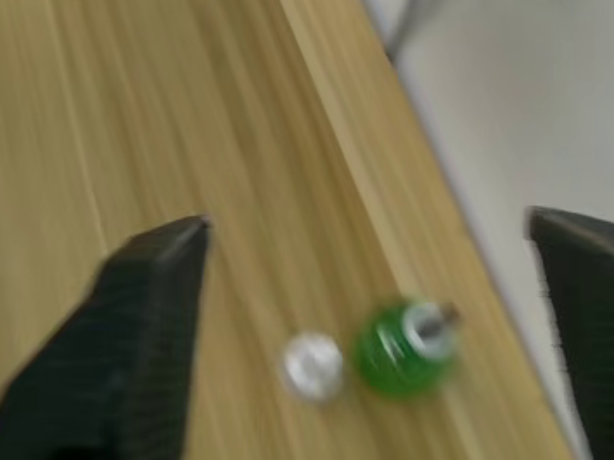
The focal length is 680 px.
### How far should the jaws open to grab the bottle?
roughly 0.048 m

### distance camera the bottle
roughly 0.304 m

